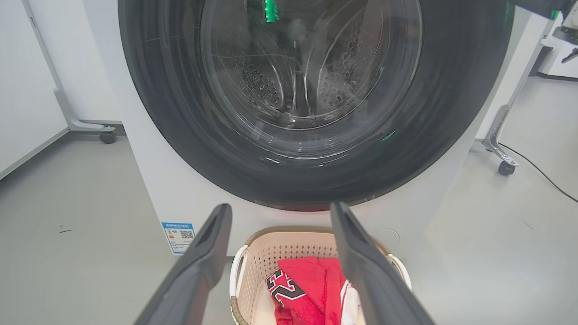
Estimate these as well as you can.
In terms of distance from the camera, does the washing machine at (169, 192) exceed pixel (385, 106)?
Yes

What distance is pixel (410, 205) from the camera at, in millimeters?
Approximately 474 millimeters

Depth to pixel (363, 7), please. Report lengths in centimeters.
Approximately 34.6 centimeters

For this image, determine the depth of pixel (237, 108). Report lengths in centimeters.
Approximately 39.7 centimeters

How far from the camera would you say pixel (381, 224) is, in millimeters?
Approximately 504 millimeters

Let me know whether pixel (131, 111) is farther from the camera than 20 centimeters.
Yes

